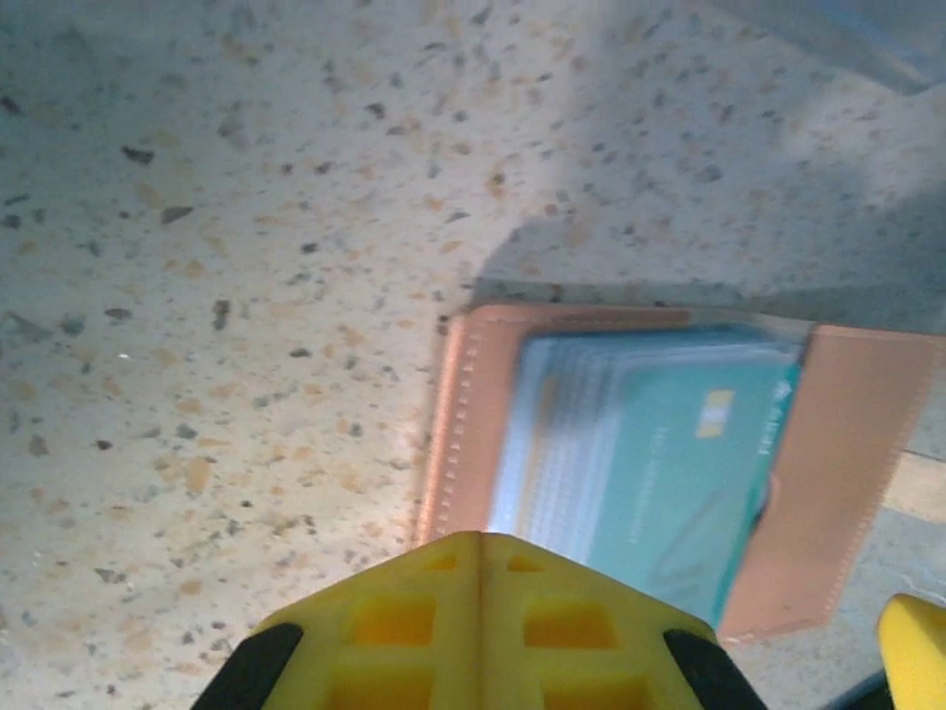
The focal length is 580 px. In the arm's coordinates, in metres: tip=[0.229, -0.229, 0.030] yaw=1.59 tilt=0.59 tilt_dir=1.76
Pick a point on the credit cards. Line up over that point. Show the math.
Credit cards: at (665, 459)
Where the gripper would land: (428, 509)
Error right in the image ≈ 0.045 m
Error up in the image ≈ 0.004 m
Image right, in the arm's axes = (cos(yaw), sin(yaw)) = (cos(1.59), sin(1.59)) = (-0.019, 1.000)
Image up, in the arm's axes = (-sin(yaw), cos(yaw)) = (-1.000, -0.019)
Move = error right × image right + error up × image up = 0.045 × (-0.019, 1.000) + 0.004 × (-1.000, -0.019) = (-0.005, 0.045) m
Target = tip + move = (0.229, -0.229) + (-0.005, 0.045) = (0.224, -0.184) m
Length of the move = √((-0.005)² + 0.045²) = 0.045 m
Lined up to begin with (within 0.02 m)? 0.045 ≥ 0.02, so no
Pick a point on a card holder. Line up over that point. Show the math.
Card holder: at (850, 444)
Where the gripper would land: (428, 509)
Error right in the image ≈ 0.125 m
Error up in the image ≈ -0.017 m, after correcting for the viewing angle (in raw pixels, the point is above the landing spot)
Image right, in the arm's axes = (cos(yaw), sin(yaw)) = (cos(1.59), sin(1.59)) = (-0.019, 1.000)
Image up, in the arm's axes = (-sin(yaw), cos(yaw)) = (-1.000, -0.019)
Move = error right × image right + error up × image up = 0.125 × (-0.019, 1.000) + (-0.017) × (-1.000, -0.019) = (0.015, 0.125) m
Target = tip + move = (0.229, -0.229) + (0.015, 0.125) = (0.244, -0.104) m
Length of the move = √(0.015² + 0.125²) = 0.126 m
Lined up to begin with (within 0.02 m)? 0.126 ≥ 0.02, so no
